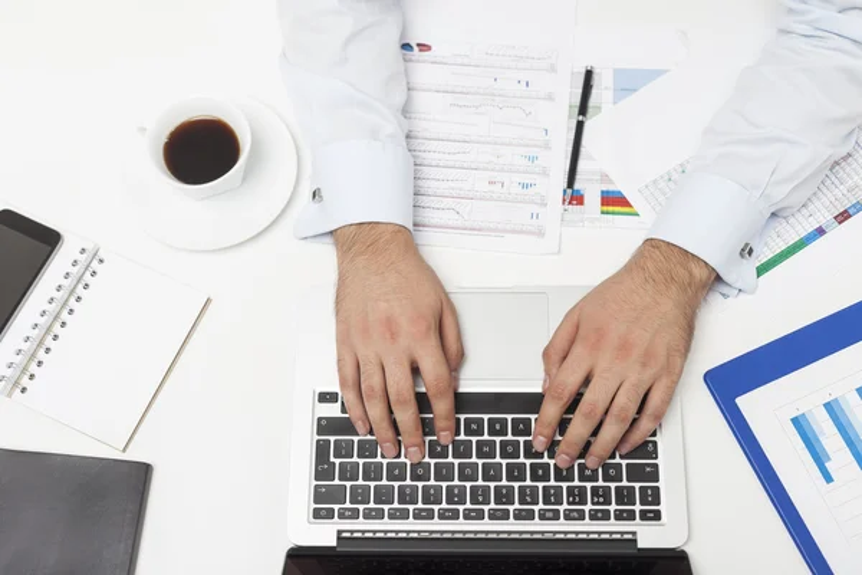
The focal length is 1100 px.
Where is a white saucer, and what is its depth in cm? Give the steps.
Location: (226, 206)
Endpoints: (142, 226), (296, 155)
Apparent span = √((296 − 142)² + (226 − 155)²) = 170 px
True span ≈ 13.9 cm
Depth = focal length × true span ÷ apparent span = 1100 × 13.9 ÷ 170 = 89.9 cm
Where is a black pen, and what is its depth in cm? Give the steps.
Location: (579, 130)
Endpoints: (568, 196), (589, 66)
Apparent span = √((589 − 568)² + (196 − 66)²) = 132 px
True span ≈ 11.1 cm
Depth = focal length × true span ÷ apparent span = 1100 × 11.1 ÷ 132 = 92.5 cm
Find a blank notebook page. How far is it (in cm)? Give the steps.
Location: (112, 350)
Endpoints: (63, 423), (163, 276)
Apparent span = √((163 − 63)² + (423 − 276)²) = 178 px
True span ≈ 14.4 cm
Depth = focal length × true span ÷ apparent span = 1100 × 14.4 ÷ 178 = 89.0 cm
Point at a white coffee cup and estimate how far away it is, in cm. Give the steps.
Location: (186, 115)
Endpoints: (142, 128), (247, 157)
Apparent span = √((247 − 142)² + (157 − 128)²) = 109 px
True span ≈ 8.7 cm
Depth = focal length × true span ÷ apparent span = 1100 × 8.7 ÷ 109 = 87.8 cm
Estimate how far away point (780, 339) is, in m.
0.880
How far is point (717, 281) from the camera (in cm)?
89.8
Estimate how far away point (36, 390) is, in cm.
88.5
